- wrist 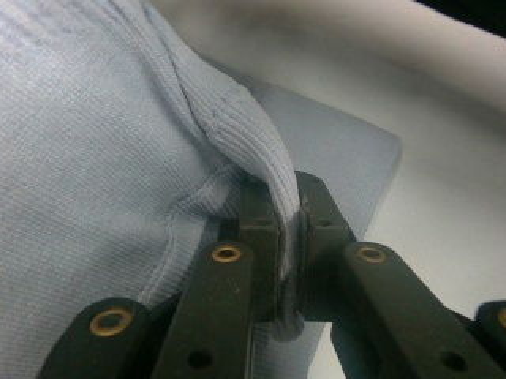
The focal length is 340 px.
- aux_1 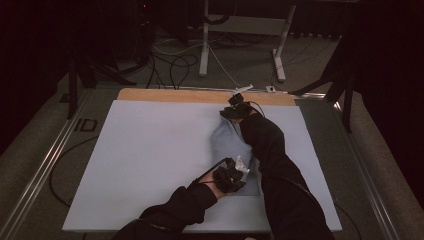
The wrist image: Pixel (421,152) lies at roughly 149 mm from the camera.
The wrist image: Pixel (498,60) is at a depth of 171 mm.
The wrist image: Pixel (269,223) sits 84 mm from the camera.
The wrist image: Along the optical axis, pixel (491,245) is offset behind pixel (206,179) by 22 mm.
